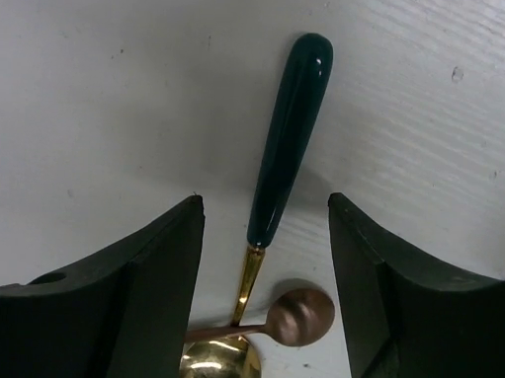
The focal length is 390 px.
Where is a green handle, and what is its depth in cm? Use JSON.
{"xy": [309, 64], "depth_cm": 13.0}
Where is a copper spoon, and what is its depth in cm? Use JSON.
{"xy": [300, 317], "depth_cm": 16.8}
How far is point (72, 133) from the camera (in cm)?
15.9
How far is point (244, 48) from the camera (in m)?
0.14
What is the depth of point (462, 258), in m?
0.16
